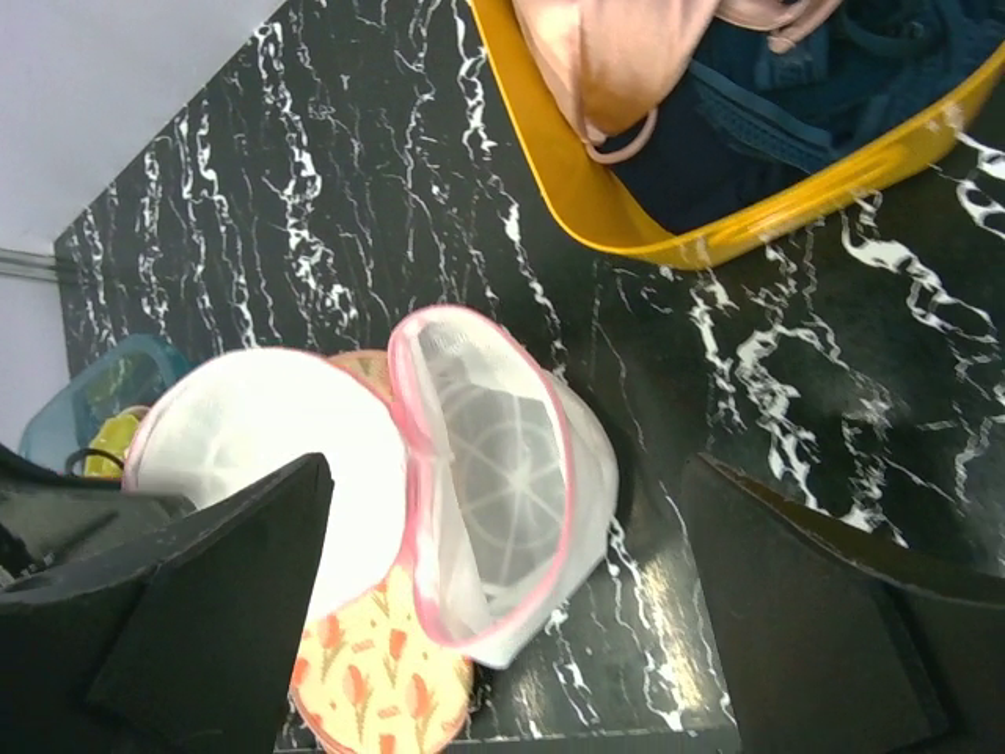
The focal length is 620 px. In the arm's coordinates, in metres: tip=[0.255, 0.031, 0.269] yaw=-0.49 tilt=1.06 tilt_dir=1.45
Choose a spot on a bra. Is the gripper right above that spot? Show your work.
Bra: at (613, 58)
Going straight down, the gripper lands at: (744, 444)
Error right in the picture ≈ -0.038 m
Error up in the picture ≈ 0.205 m
Picture right, in the arm's axes = (cos(yaw), sin(yaw)) = (cos(-0.49), sin(-0.49)) = (0.882, -0.471)
Picture up, in the arm's axes = (-sin(yaw), cos(yaw)) = (0.471, 0.882)
Move = error right × picture right + error up × picture up = -0.038 × (0.882, -0.471) + 0.205 × (0.471, 0.882) = (0.063, 0.199) m
New position = tip + move = (0.255, 0.031) + (0.063, 0.199) = (0.318, 0.230) m
Length of the move = √(0.063² + 0.199²) = 0.209 m
Lined up (within 0.02 m)? 0.209 ≥ 0.02, so no
